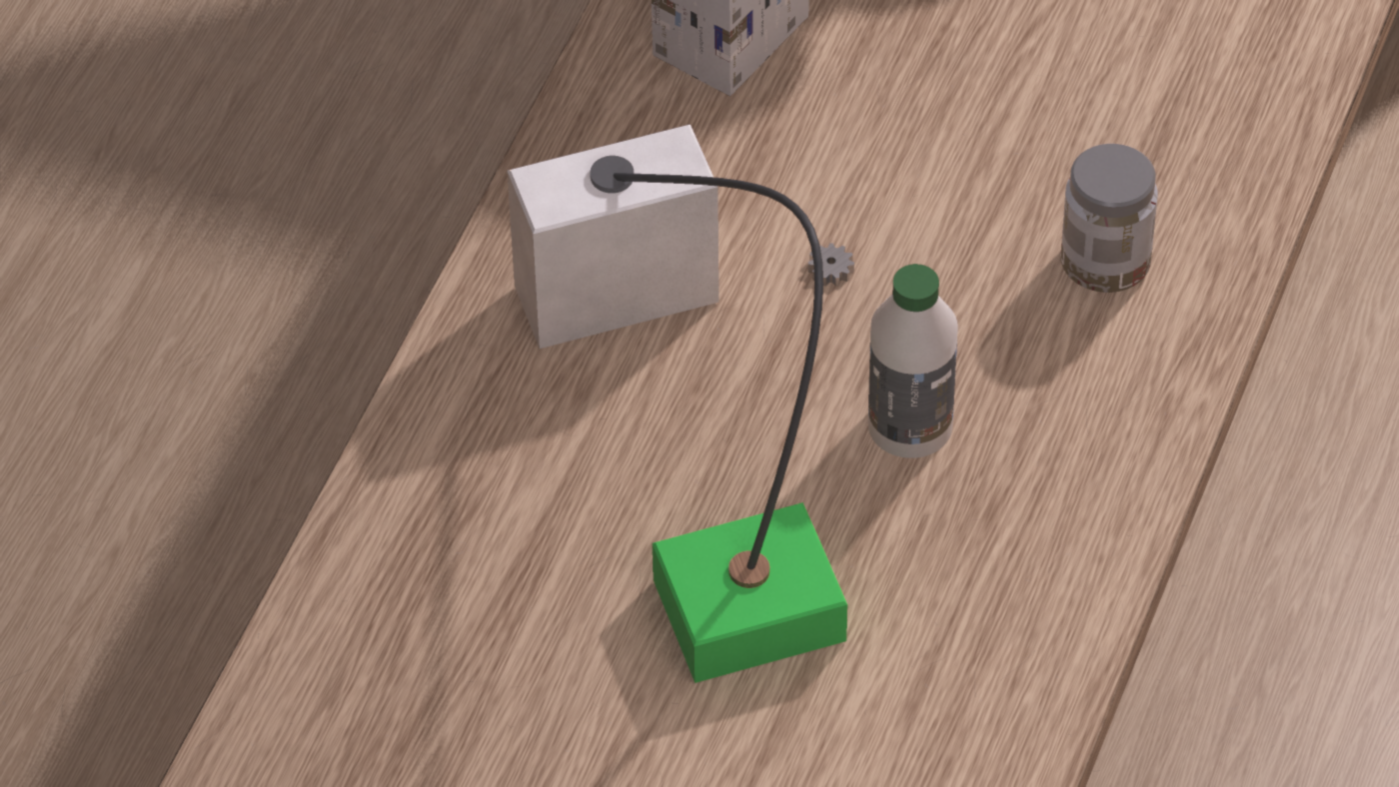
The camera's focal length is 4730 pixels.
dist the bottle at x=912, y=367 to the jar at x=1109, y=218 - 0.2 m
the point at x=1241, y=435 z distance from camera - 4.0 m
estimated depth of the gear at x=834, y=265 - 3.3 m
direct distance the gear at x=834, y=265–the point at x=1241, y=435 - 0.8 m
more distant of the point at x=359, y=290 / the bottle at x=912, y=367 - the point at x=359, y=290
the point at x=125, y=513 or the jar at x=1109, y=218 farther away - the point at x=125, y=513
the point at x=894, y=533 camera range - 3.1 m
